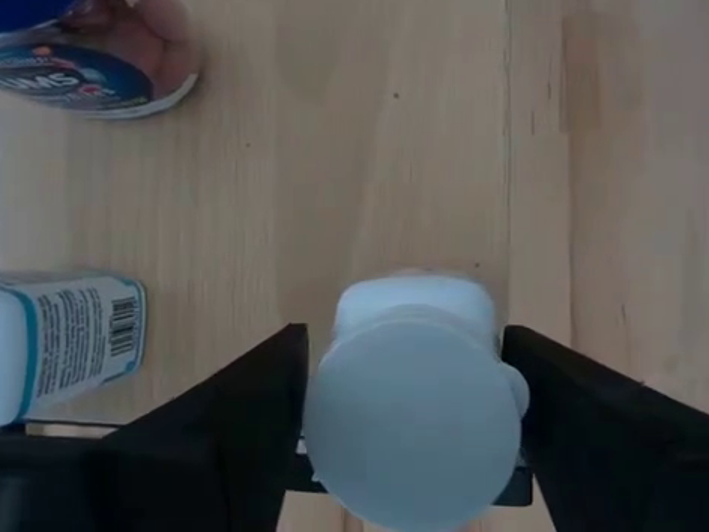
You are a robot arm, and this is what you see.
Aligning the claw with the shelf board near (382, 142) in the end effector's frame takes 0.2 inches to the left and 1.5 inches up.
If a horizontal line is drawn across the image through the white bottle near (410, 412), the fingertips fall above it.
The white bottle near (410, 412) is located 1.1 inches from the end effector's fingertips.
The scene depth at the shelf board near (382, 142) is 6.5 inches.
